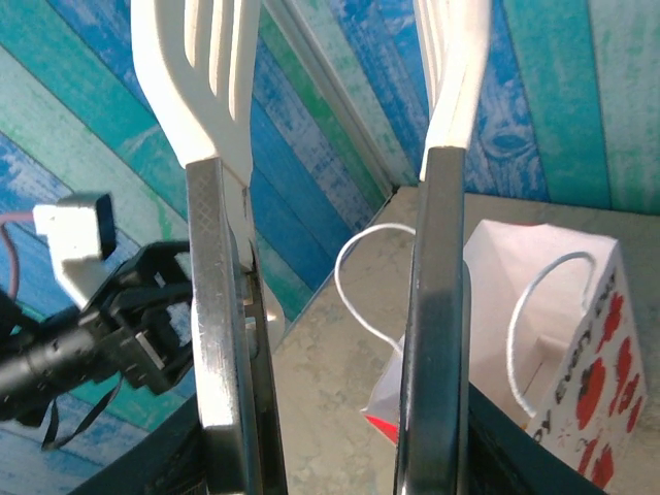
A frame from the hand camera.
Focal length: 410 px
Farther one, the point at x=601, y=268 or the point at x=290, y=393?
point at x=290, y=393
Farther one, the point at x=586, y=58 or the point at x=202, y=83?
point at x=586, y=58
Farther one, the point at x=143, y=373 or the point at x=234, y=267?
point at x=143, y=373
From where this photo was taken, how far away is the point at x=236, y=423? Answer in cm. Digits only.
6.4
